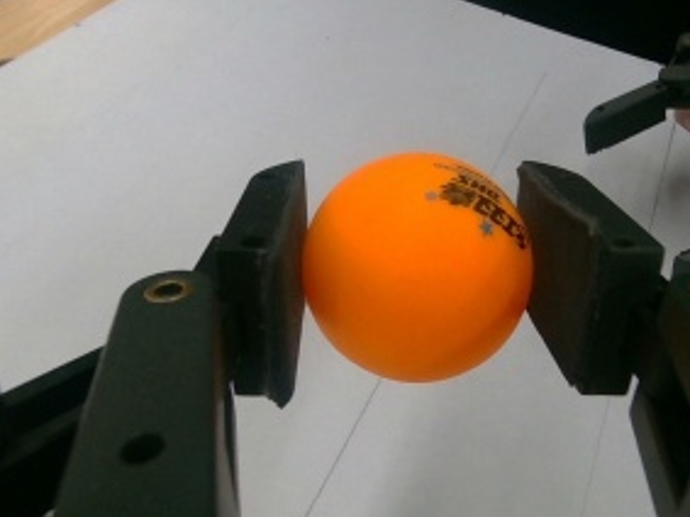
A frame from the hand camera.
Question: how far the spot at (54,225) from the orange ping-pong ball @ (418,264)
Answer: 9.3 inches

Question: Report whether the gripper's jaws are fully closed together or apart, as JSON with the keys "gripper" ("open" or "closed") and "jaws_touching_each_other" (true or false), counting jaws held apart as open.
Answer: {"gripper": "open", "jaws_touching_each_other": false}

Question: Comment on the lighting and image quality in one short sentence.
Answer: The lighting is fairly even, and the image is somewhat soft and low in resolution, though the main shapes are clear.

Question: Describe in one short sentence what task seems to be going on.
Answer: A gripper seems to be picking up or holding an orange ball above a white surface.

